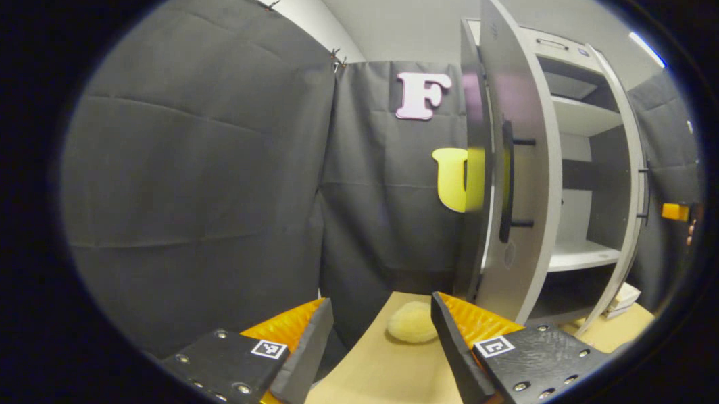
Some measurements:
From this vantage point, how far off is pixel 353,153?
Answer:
Approximately 98.2cm.
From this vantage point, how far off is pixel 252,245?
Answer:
Approximately 66.3cm.
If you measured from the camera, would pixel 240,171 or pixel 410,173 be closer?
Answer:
Pixel 240,171.
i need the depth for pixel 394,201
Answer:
Approximately 91.9cm.
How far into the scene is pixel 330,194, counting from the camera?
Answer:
Approximately 98.4cm.
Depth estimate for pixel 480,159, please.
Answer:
Approximately 42.9cm.
